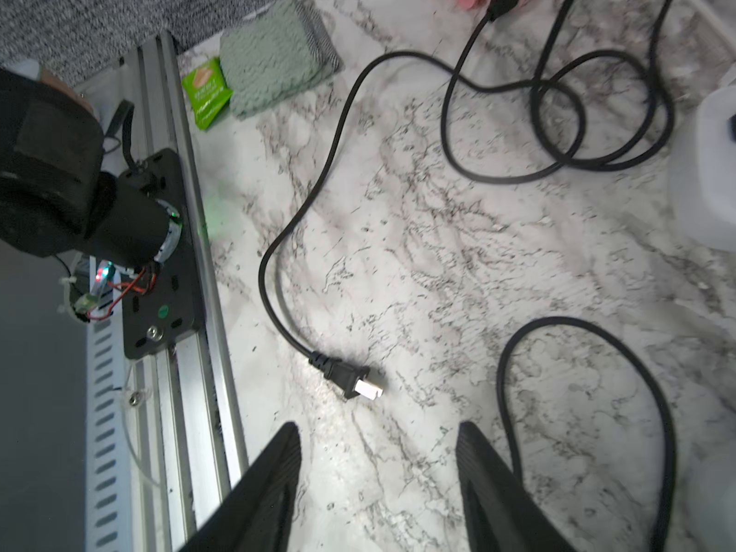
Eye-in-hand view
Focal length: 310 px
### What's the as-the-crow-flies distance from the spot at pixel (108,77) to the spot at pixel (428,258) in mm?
They're about 522 millimetres apart.

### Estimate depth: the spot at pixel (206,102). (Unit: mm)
I'd estimate 340 millimetres.

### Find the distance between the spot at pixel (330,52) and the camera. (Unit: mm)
Maybe 324 millimetres.

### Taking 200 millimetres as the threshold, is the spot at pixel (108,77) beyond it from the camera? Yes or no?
yes

